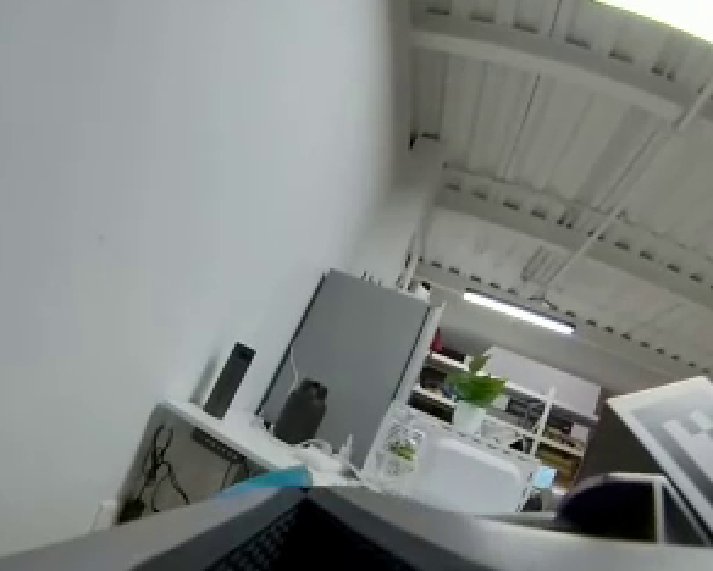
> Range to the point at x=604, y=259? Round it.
2.67 m
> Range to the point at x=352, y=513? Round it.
0.09 m
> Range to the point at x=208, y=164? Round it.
0.74 m
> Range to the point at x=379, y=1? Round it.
1.25 m
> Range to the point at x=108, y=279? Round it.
0.58 m
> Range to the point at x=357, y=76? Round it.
1.31 m
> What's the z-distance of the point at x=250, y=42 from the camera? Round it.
0.72 m
